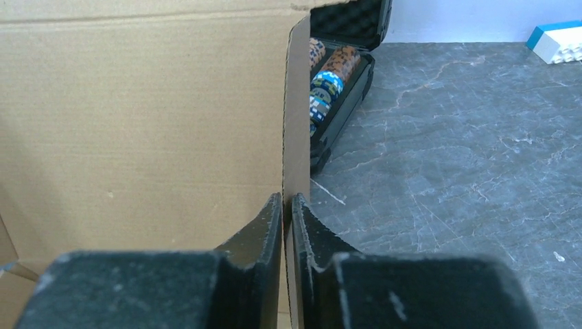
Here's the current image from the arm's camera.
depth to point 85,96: 191 millimetres.
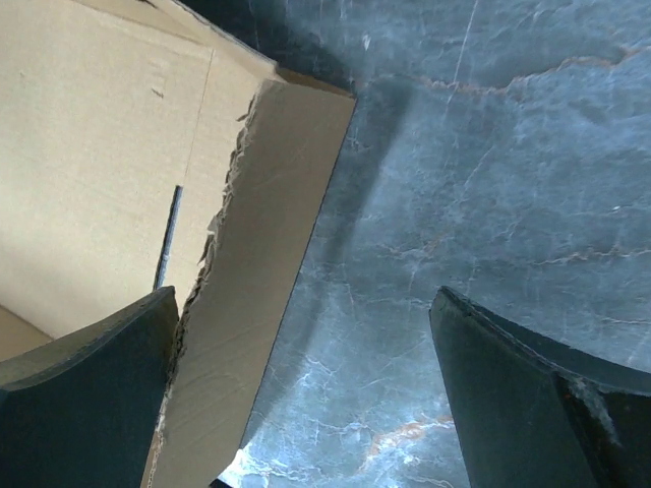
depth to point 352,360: 181 millimetres.
